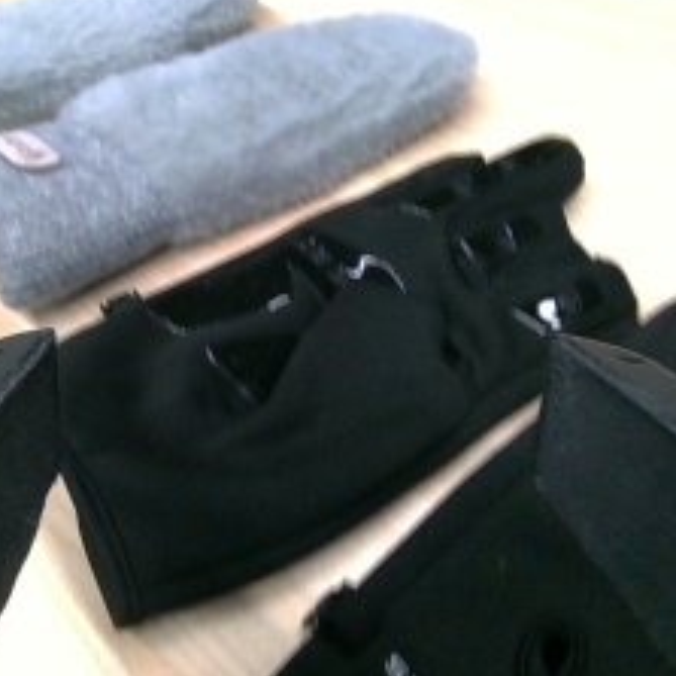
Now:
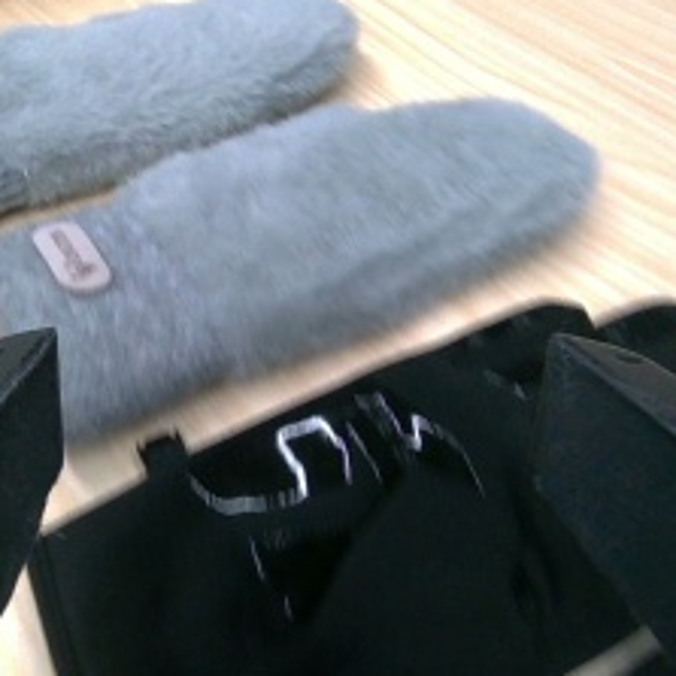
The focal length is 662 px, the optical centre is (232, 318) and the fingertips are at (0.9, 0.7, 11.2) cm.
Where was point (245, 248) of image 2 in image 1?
[177, 128]
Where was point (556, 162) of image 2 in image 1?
[439, 44]
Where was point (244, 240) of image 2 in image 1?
[175, 124]
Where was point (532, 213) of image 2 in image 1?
[423, 84]
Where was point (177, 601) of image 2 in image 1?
[146, 393]
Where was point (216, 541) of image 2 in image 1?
[177, 350]
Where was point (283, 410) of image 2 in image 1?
[224, 262]
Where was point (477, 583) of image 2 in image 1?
[413, 354]
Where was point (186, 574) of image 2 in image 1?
[152, 374]
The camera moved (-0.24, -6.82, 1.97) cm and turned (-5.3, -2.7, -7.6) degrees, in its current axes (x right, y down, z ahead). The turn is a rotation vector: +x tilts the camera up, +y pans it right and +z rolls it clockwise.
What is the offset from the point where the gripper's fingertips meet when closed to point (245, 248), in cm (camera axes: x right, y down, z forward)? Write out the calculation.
In image 1: (177, 128)
Lens distortion: small
With the camera's turn undone = (177, 128) rotated by (5.3, 2.7, 7.6) degrees = (237, 57)
Shift in y = 57 - 248 = -191 px
Pixels from centre = 57 - 318 = -261 px
Depth = (focal length * move down - pixels from centre * move ahead) / shift = (662 * (-6.82) - (-261) * 1.97) / (-191) = (-4514.84 - (-514.17)) / (-191) = -4000.67 / (-191) = 20.9 cm
Right of the camera = (x - centre x) * depth / focal length = (245 - 232) * 20.9 / 662 = 0.4 cm
Down from the camera = (y - centre y) * depth / focal length = (248 - 318) * 20.9 / 662 = -2.2 cm
From the fingertips = (right, down, depth) - fingertips = (0.4, -2.2, 20.9) - (0.9, 0.7, 11.2) = (-0.5, -2.9, 9.7) cm
Between the fingers? no
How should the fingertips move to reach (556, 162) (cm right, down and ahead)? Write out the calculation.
In image 1: (439, 44)
Lens distortion: small
With the camera's turn undone = (439, 44) rotated by (5.3, 2.7, 7.6) degrees = (524, -2)
Shift in y = -2 - 162 = -164 px
Pixels from centre = -2 - 318 = -320 px
Depth = (focal length * move down - pixels from centre * move ahead) / shift = (662 * (-6.82) - (-320) * 1.97) / (-164) = (-4514.84 - (-630.4)) / (-164) = -3884.44 / (-164) = 23.7 cm
Right of the camera = (x - centre x) * depth / focal length = (556 - 232) * 23.7 / 662 = 11.6 cm
Down from the camera = (y - centre y) * depth / focal length = (162 - 318) * 23.7 / 662 = -5.6 cm
From the fingertips = (right, down, depth) - fingertips = (11.6, -5.6, 23.7) - (0.9, 0.7, 11.2) = (10.7, -6.3, 12.5) cm
Between the fingers? no
